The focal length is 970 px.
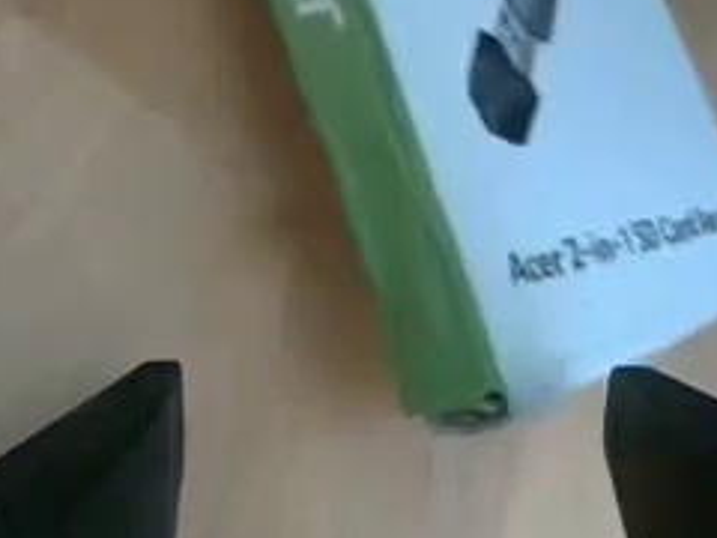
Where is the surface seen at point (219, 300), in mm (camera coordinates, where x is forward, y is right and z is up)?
(120, -18, -4)

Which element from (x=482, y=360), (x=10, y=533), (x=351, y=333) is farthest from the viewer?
(x=351, y=333)

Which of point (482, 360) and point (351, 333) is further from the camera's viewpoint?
point (351, 333)

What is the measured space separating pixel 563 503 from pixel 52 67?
99mm

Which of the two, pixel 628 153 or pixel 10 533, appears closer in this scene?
pixel 10 533

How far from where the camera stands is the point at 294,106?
0.136 m

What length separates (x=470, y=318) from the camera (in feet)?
0.368

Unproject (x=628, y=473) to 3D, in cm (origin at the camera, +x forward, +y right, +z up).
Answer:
(10.0, 2.7, -2.0)

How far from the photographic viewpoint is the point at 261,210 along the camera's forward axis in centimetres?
12.8

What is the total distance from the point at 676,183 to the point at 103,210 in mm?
91

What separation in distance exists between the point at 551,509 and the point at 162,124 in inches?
3.25

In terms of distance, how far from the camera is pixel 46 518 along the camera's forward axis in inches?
2.65

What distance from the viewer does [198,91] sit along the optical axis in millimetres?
125

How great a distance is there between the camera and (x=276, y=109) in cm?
13.3

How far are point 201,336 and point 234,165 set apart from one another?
0.94 inches

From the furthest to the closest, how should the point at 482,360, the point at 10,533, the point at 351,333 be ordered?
the point at 351,333
the point at 482,360
the point at 10,533

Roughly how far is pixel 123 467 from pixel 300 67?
6.0 cm

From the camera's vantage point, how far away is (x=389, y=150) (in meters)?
0.116

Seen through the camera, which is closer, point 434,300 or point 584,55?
point 434,300

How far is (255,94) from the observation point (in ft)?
0.431

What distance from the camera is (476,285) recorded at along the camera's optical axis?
0.113 metres

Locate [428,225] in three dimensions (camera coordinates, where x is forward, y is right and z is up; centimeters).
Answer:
(11.4, 0.8, 0.5)

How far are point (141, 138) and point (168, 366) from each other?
3.2 cm
